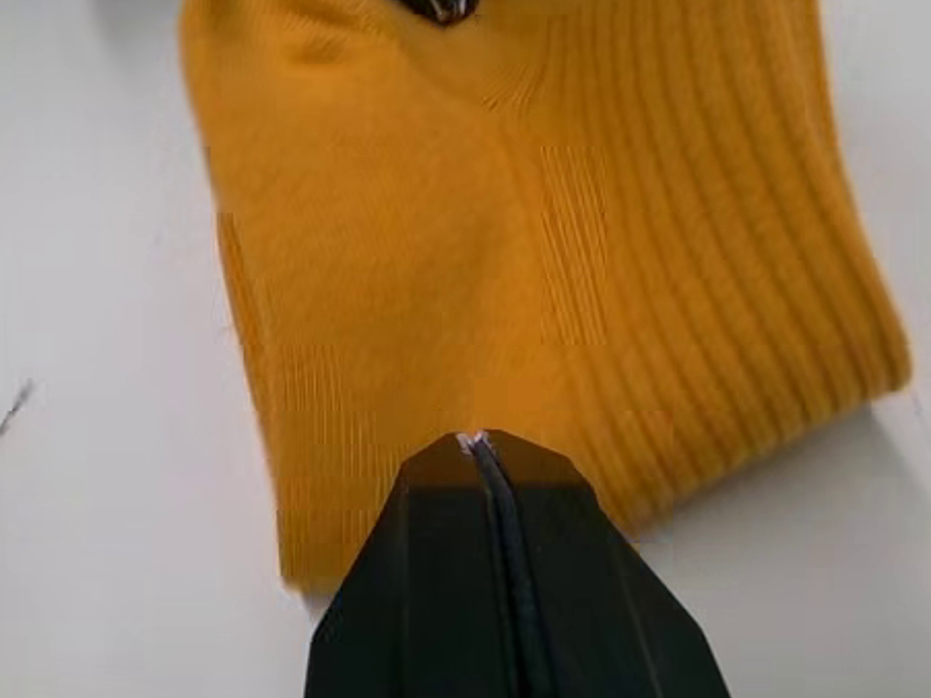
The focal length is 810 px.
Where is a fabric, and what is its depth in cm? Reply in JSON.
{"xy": [558, 221], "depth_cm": 11.7}
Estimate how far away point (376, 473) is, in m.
0.106
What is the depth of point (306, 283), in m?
0.110
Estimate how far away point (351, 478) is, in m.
0.106
